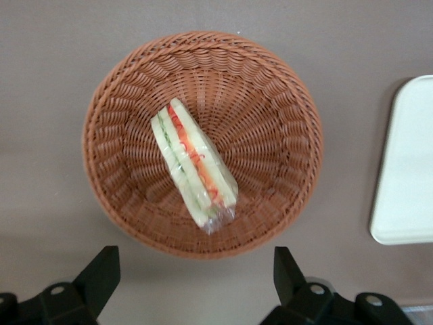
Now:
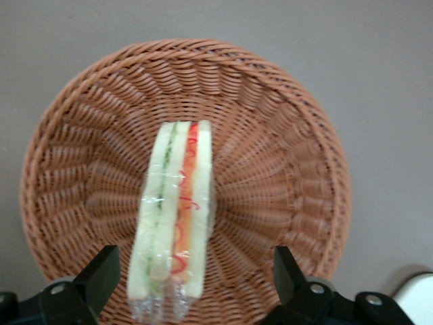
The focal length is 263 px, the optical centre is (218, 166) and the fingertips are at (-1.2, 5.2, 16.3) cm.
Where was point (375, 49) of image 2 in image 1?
out of view
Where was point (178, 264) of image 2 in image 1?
[212, 193]
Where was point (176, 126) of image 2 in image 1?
[159, 115]
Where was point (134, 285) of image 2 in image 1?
[198, 218]
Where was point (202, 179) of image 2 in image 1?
[195, 138]
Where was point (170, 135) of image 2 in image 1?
[160, 124]
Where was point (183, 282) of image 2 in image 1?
[221, 200]
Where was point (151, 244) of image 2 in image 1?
[192, 193]
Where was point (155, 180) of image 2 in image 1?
[170, 158]
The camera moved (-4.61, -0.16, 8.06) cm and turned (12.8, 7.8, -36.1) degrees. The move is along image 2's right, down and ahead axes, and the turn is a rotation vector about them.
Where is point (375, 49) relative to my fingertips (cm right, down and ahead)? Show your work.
Match in image 1: out of view, so can't triangulate
Estimated depth: about 26.7 cm
Right of the camera: about 16.1 cm
Down from the camera: about -12.0 cm
Offset = (right, down, depth) - fingertips = (16.1, -12.0, 26.7) - (-1.2, 5.2, 16.3) = (17.3, -17.2, 10.4) cm
Between the fingers? no
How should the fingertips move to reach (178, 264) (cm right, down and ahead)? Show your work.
Match in image 1: (212, 193)
Lens distortion: small
With the camera's turn undone = (212, 193) rotated by (-12.8, -7.8, 36.1) degrees = (142, 231)
Shift in x = 142 - 178 = -36 px
Pixels from centre = 142 - 218 = -76 px
Depth = (focal length * move right - pixels from centre * move ahead) / shift = (263 * (-4.61) - (-76) * 8.06) / (-36) = (-1212.43 - (-612.56)) / (-36) = -599.87 / (-36) = 16.7 cm
Right of the camera = (x - centre x) * depth / focal length = (178 - 218) * 16.7 / 263 = -2.5 cm
Down from the camera = (y - centre y) * depth / focal length = (264 - 166) * 16.7 / 263 = 6.2 cm
Offset = (right, down, depth) - fingertips = (-2.5, 6.2, 16.7) - (-1.2, 5.2, 16.3) = (-1.3, 1.0, 0.4) cm
Between the fingers? yes
